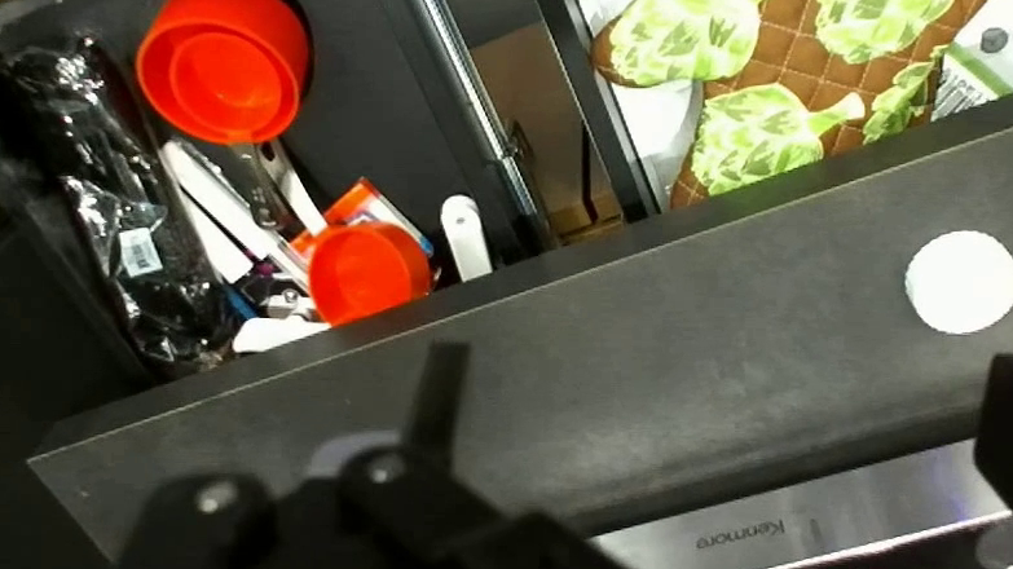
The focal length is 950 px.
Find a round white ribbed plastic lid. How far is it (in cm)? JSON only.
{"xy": [964, 278], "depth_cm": 48.7}
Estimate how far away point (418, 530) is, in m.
0.10
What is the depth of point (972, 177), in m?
0.46
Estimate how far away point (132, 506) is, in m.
0.59
